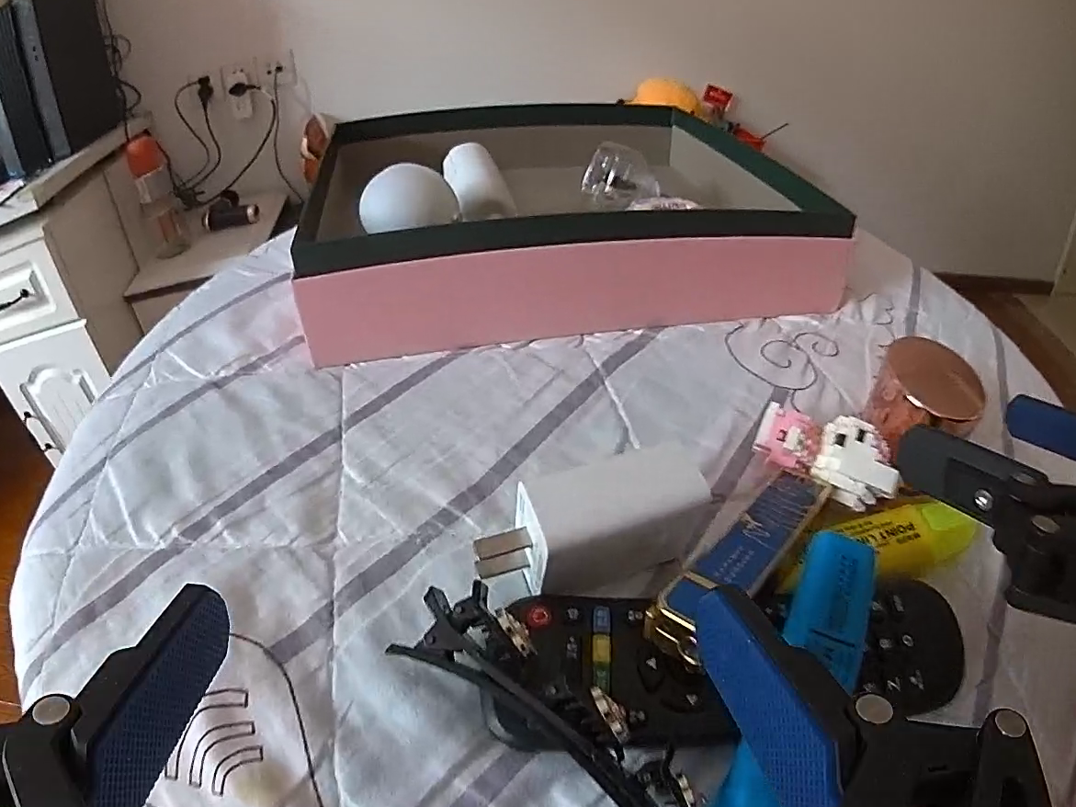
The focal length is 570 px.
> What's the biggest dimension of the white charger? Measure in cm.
I'd say 6.5cm.
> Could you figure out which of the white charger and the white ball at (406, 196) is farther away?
The farther one is the white ball.
